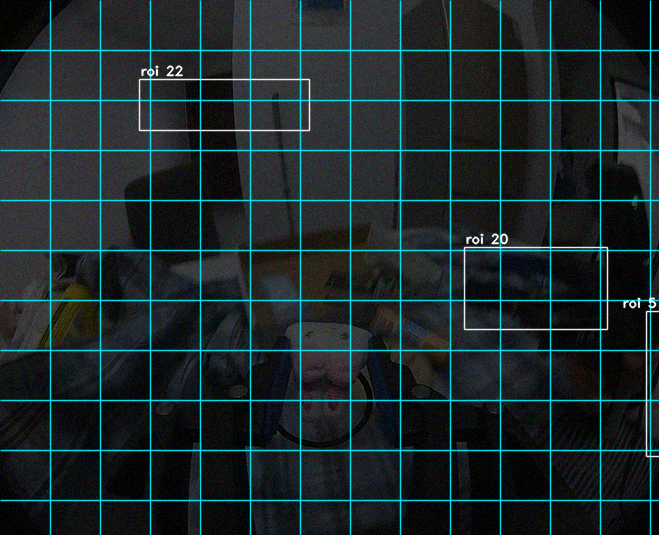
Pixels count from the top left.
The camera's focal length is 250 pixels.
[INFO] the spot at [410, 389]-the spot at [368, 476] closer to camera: spot at [410, 389]
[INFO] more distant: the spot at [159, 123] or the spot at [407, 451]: spot at [159, 123]
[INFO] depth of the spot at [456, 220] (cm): 105.8
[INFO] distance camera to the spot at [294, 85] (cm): 104.0
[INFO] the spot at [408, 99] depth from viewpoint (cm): 110.6
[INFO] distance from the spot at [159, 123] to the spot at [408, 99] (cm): 282.7
